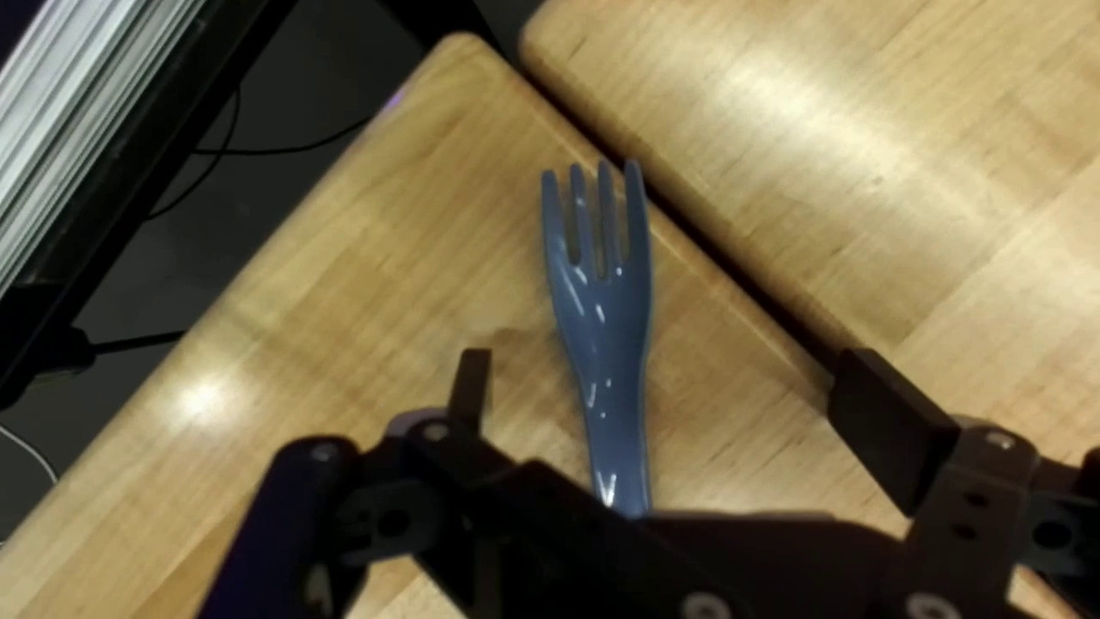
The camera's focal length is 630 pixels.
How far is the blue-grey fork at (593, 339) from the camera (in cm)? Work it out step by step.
True size ≈ 2.2 cm
Edges: (562, 342), (648, 336)
Size in the image = √((648 − 562)² + (342 − 336)²) = 86 px
Depth = focal length × true size / size in the image = 630 × 2.2 / 86 = 16.1 cm
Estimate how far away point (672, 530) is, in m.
0.093
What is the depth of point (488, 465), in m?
0.103
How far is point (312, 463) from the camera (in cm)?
10.3
